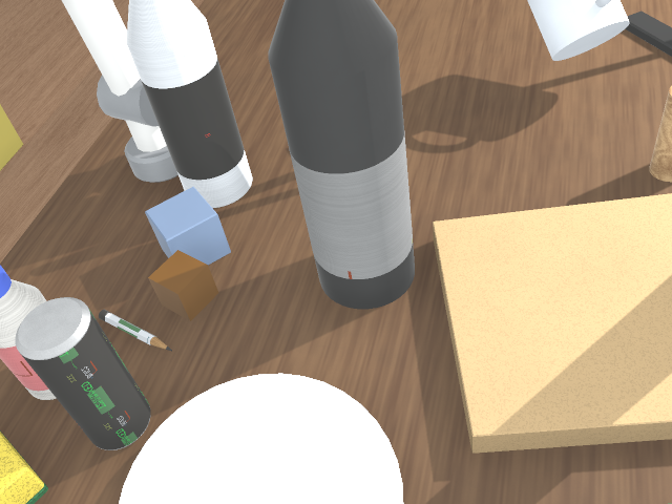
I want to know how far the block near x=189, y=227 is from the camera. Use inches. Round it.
24
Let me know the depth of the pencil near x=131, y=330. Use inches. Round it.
23
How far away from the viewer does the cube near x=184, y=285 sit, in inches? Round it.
23
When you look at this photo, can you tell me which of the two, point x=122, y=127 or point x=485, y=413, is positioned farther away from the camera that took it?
point x=122, y=127
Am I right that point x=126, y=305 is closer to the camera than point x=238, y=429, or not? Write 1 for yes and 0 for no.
0
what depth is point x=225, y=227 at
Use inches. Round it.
27
